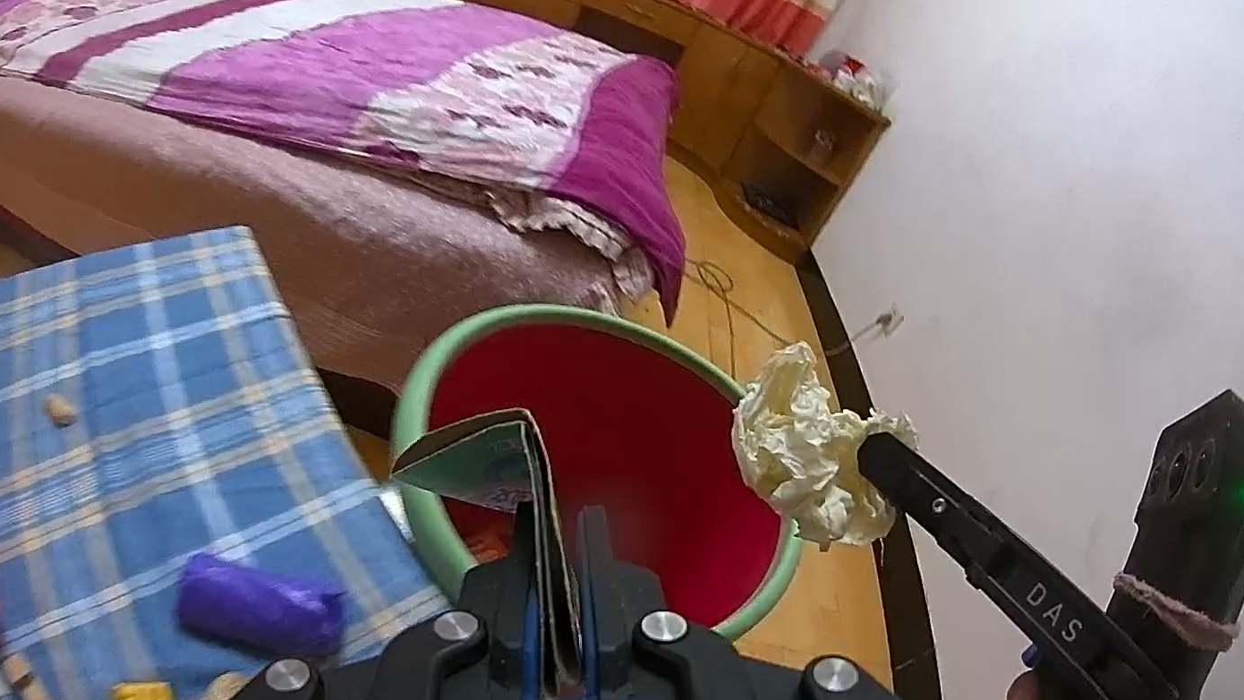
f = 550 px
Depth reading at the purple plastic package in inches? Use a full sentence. The range from the camera to the purple plastic package is 7.2 inches.
